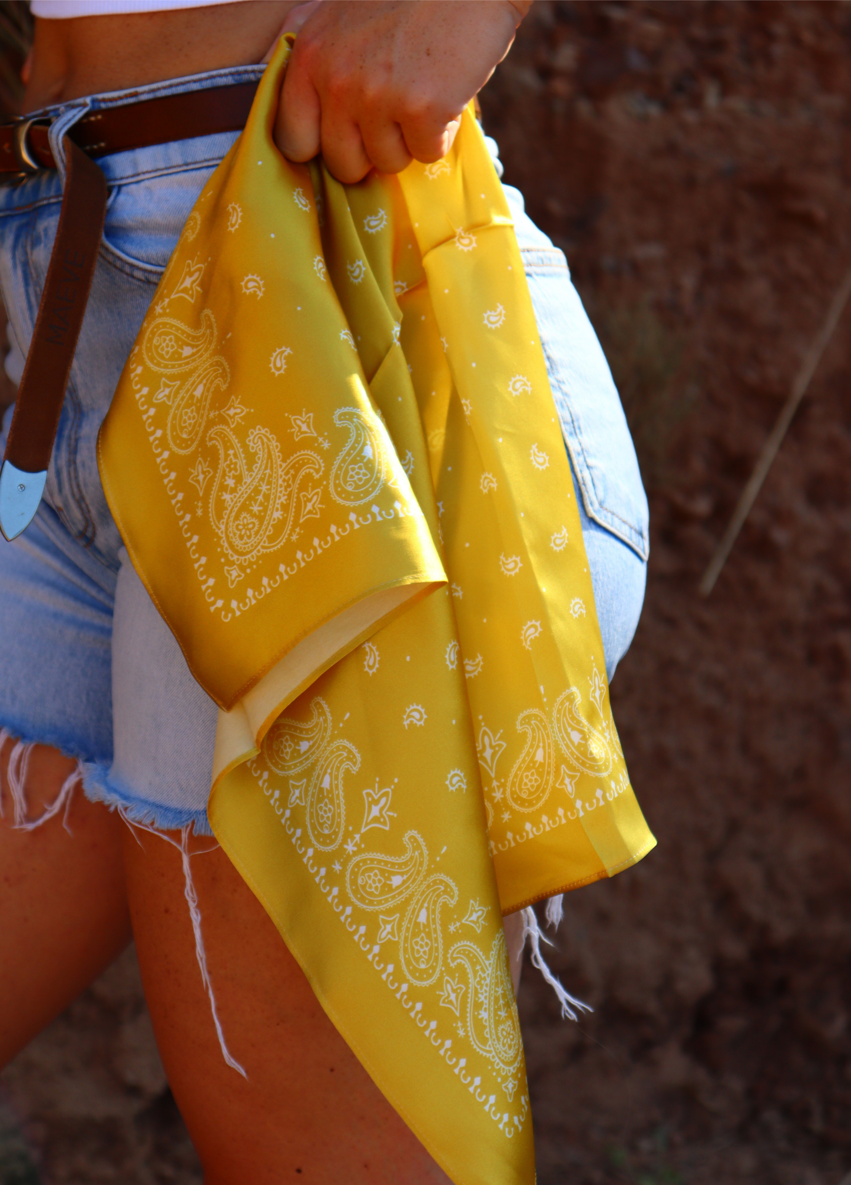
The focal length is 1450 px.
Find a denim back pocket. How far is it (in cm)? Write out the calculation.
Pixel: (583, 392)
Edges: (516, 190), (641, 556)
Size in the image = √((641 − 516)² + (556 − 190)²) = 387 px
Physical size ≈ 18.0 cm
Distance from the camera = focal length × physical size ÷ size in the image = 1450 × 18.0 ÷ 387 = 67.4 cm
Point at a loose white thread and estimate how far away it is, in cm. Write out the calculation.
Pixel: (192, 914)
Edges: (123, 807), (244, 1078)
Size in the image = √((244 − 123)² + (1078 − 807)²) = 297 px
Physical size ≈ 13.2 cm
Distance from the camera = focal length × physical size ÷ size in the image = 1450 × 13.2 ÷ 297 = 64.4 cm
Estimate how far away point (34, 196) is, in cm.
66.7
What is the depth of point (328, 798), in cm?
57.9
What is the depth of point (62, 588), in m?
0.746
